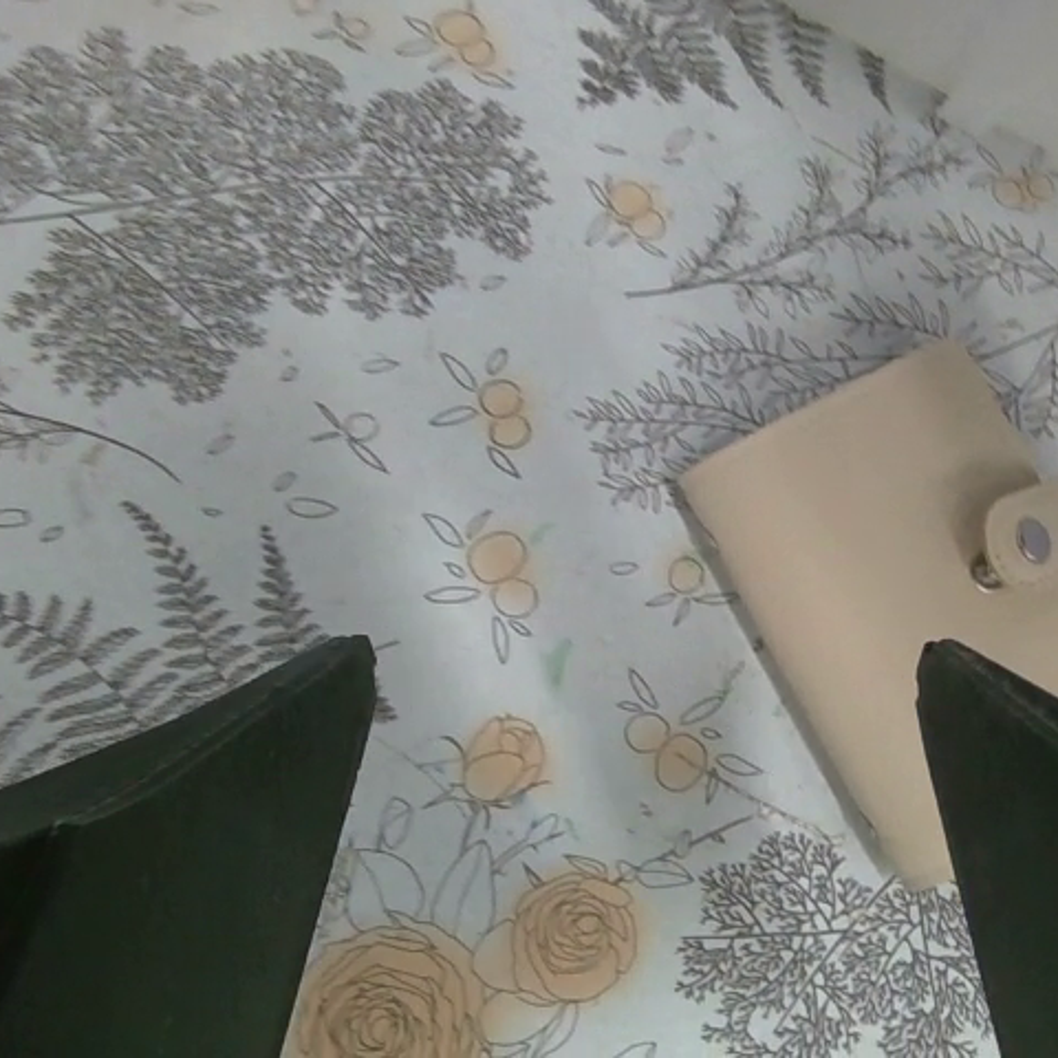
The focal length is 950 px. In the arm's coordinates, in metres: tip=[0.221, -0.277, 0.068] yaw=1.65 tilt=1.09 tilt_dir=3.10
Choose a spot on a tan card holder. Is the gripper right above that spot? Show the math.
Tan card holder: at (900, 541)
Spot straight below the gripper: (591, 681)
Offset right in the image: about 0.067 m
Offset up in the image: about 0.031 m
Image right, in the arm's axes = (cos(yaw), sin(yaw)) = (cos(1.65), sin(1.65)) = (-0.079, 0.997)
Image up, in the arm's axes = (-sin(yaw), cos(yaw)) = (-0.997, -0.079)
Move = offset right * image right + offset up * image up = 0.067 * (-0.079, 0.997) + 0.031 * (-0.997, -0.079) = (-0.036, 0.064) m
Target = tip + move = (0.221, -0.277) + (-0.036, 0.064) = (0.185, -0.213) m
Length of the move = sqrt((-0.036)^2 + 0.064^2) = 0.073 m
Lined up (within 0.02 m)? 0.073 >= 0.02, so no
